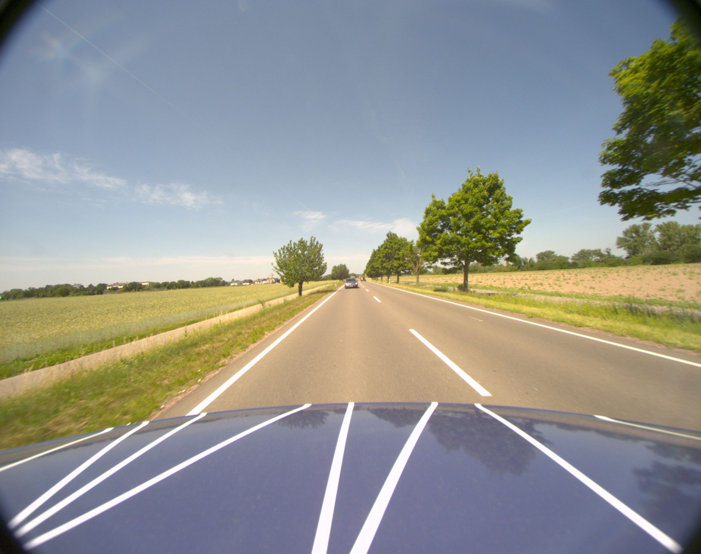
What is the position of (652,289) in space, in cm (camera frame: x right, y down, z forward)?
(2749, 84, 2249)

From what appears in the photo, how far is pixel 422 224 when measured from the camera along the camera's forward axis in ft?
68.7

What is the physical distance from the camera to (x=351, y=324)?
871cm

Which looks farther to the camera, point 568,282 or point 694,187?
point 568,282

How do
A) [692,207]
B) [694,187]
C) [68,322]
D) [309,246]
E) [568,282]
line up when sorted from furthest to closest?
[568,282], [309,246], [68,322], [692,207], [694,187]

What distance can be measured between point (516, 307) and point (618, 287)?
24327mm

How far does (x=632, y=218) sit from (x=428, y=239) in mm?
12628

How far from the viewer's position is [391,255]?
169 ft

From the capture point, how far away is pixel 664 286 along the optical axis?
78.1ft

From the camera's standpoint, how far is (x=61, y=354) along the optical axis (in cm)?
1034

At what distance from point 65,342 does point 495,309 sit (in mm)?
19071

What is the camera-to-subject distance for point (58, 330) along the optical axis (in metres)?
12.8

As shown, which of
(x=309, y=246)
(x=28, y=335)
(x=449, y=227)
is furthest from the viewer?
(x=309, y=246)

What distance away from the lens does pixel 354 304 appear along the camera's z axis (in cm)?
1501

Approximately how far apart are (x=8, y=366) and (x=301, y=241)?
68.6ft

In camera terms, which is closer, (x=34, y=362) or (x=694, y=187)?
(x=694, y=187)

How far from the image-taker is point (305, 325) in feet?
28.9

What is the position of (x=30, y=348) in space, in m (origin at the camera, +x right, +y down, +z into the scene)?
(-12.76, 2.72, 9.79)

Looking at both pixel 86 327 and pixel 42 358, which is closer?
pixel 42 358

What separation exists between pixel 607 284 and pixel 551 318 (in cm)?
3113

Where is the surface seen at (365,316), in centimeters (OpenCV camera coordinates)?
(58, 156, 1051)

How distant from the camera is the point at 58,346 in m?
10.6

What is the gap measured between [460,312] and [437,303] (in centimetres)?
326
